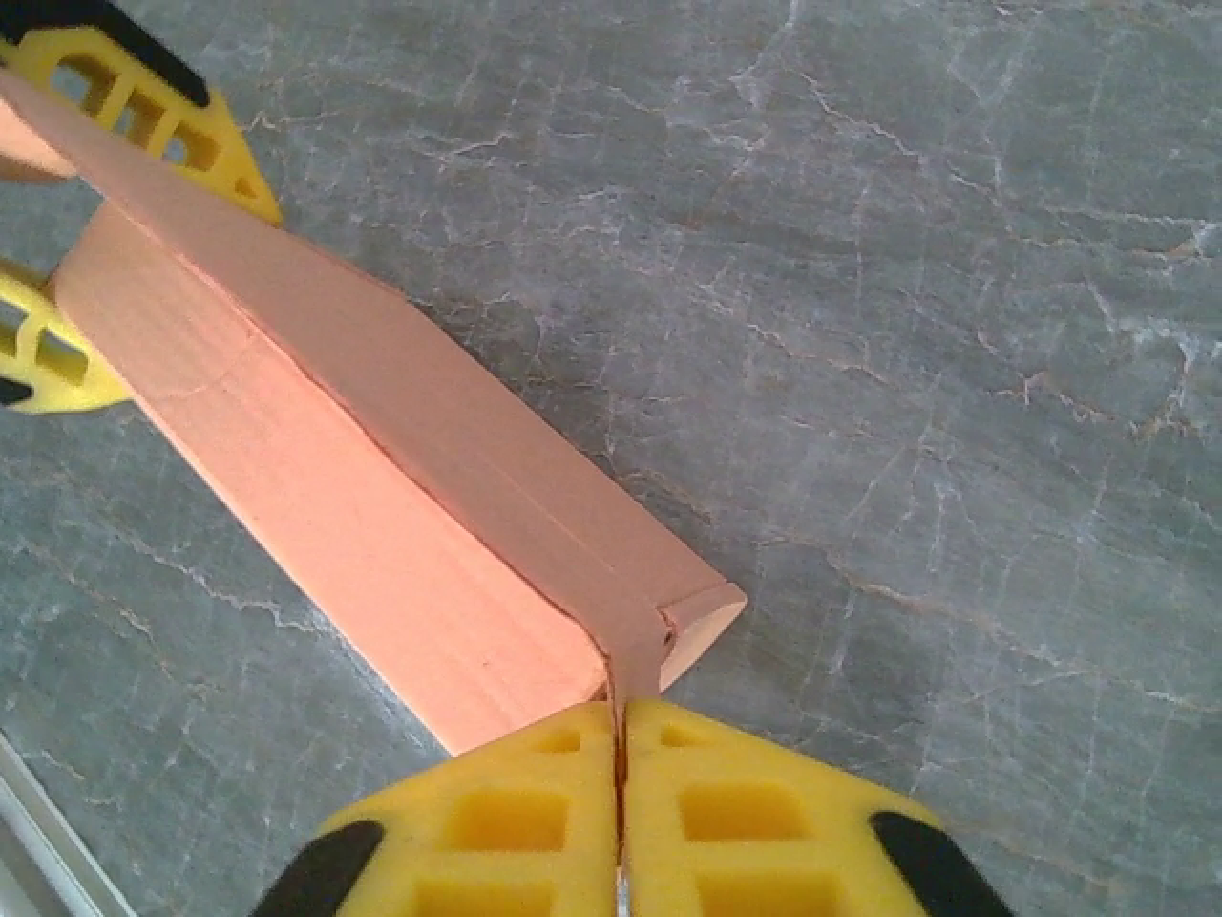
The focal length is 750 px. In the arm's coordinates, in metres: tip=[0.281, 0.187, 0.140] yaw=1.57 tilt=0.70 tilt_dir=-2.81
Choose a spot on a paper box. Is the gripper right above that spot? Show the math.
Paper box: at (382, 507)
Spot straight below the gripper: (738, 662)
Error right in the picture ≈ -0.044 m
Error up in the picture ≈ 0.031 m
Picture right, in the arm's axes = (cos(yaw), sin(yaw)) = (cos(1.57), sin(1.57)) = (0.001, 1.000)
Picture up, in the arm's axes = (-sin(yaw), cos(yaw)) = (-1.000, 0.001)
Move = error right × picture right + error up × picture up = -0.044 × (0.001, 1.000) + 0.031 × (-1.000, 0.001) = (-0.031, -0.044) m
New position = tip + move = (0.281, 0.187) + (-0.031, -0.044) = (0.250, 0.143) m
Length of the move = √((-0.031)² + (-0.044)²) = 0.054 m
Lined up (within 0.02 m)? 0.054 ≥ 0.02, so no
